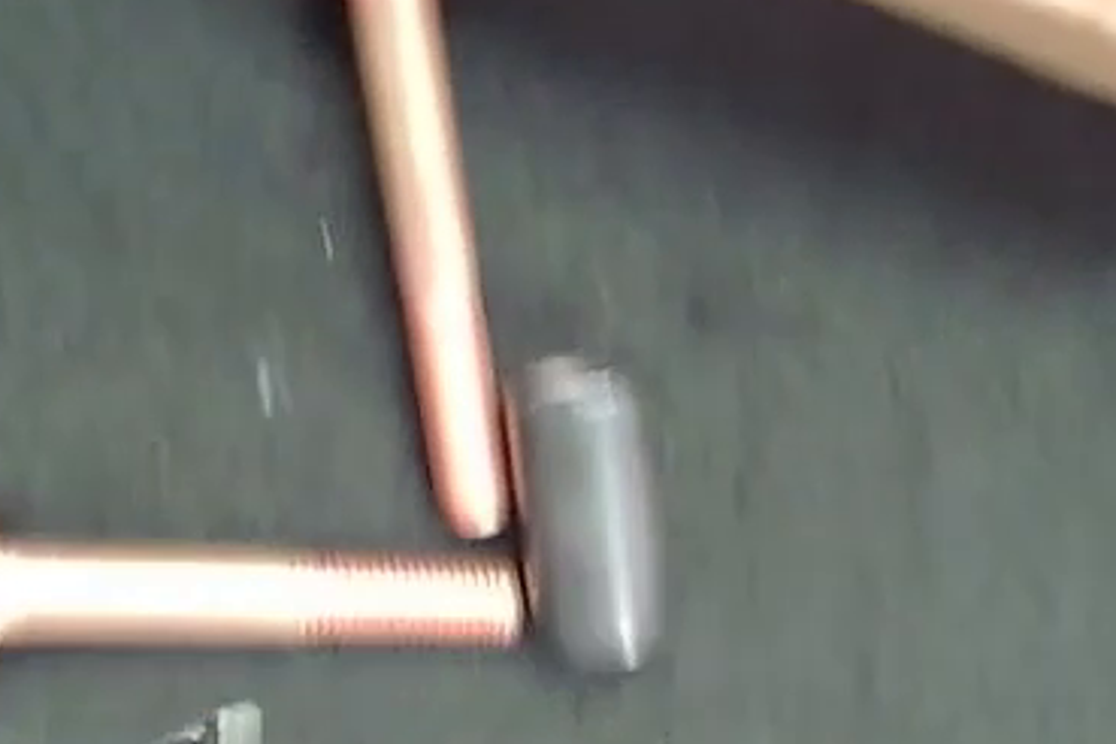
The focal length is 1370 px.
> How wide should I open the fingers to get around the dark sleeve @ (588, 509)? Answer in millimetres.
14 millimetres
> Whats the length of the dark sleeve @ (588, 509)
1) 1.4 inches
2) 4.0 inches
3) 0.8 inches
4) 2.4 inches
1)
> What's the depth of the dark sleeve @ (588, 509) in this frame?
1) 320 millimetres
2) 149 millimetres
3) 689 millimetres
2)
